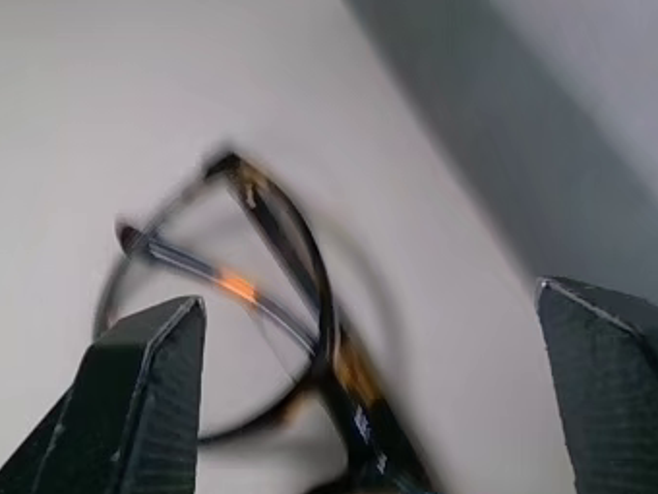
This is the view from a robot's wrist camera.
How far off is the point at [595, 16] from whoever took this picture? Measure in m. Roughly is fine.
0.22 metres
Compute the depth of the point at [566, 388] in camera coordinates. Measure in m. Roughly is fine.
0.10 metres
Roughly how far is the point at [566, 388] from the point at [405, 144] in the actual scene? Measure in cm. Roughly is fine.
10 centimetres
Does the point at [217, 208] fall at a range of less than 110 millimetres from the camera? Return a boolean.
False
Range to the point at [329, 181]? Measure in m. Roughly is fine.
0.18 metres
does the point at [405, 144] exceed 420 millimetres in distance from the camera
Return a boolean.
False
